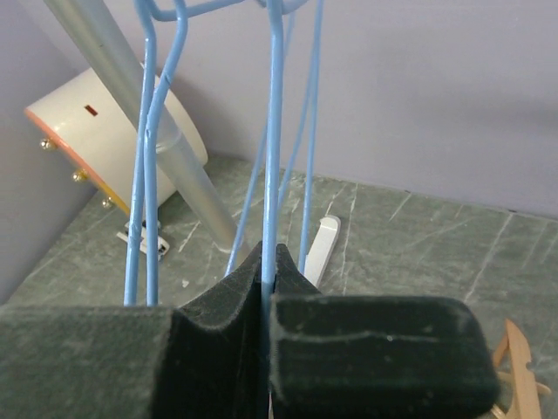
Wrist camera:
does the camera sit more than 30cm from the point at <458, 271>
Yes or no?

yes

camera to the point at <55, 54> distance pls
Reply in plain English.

The depth is 64.5cm.

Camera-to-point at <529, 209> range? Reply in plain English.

About 51.3cm.

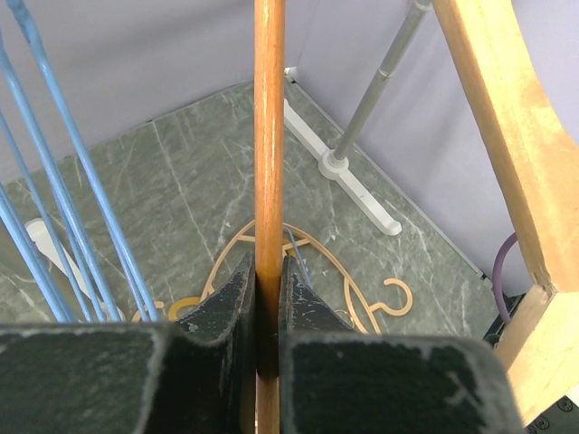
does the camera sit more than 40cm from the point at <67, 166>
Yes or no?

yes

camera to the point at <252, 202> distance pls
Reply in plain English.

The depth is 65.2cm.

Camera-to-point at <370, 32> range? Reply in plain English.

About 66.9cm.

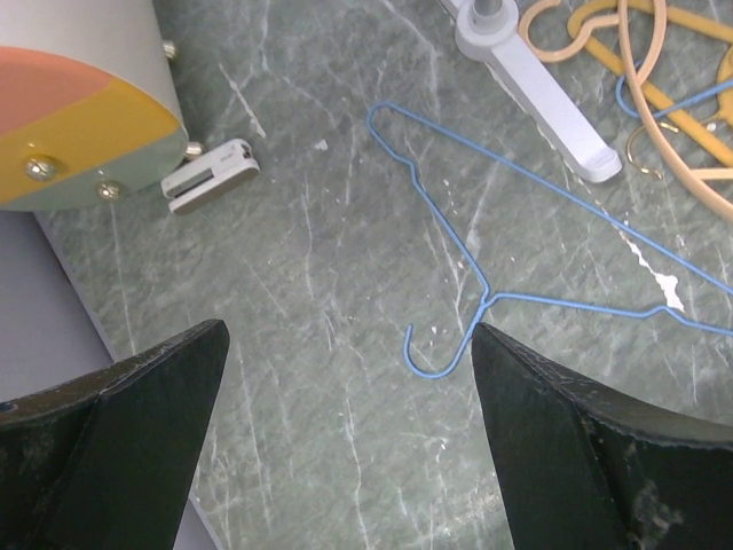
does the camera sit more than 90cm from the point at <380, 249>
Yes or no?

no

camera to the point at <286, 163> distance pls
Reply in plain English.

The depth is 47.7cm.

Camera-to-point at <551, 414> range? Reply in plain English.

About 9.2cm.

